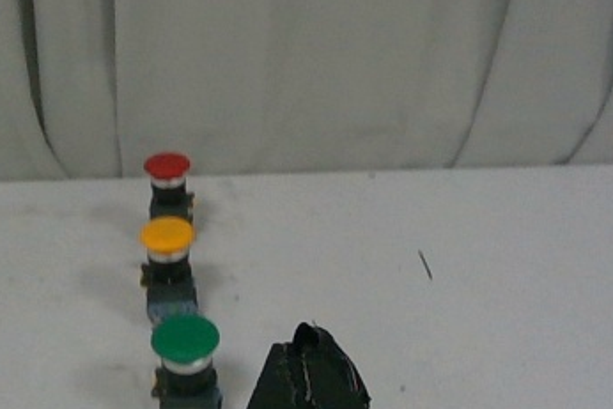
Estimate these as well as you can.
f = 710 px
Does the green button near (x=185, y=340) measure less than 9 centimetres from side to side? yes
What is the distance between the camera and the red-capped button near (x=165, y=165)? The distance between the lens and the red-capped button near (x=165, y=165) is 57.2 centimetres.
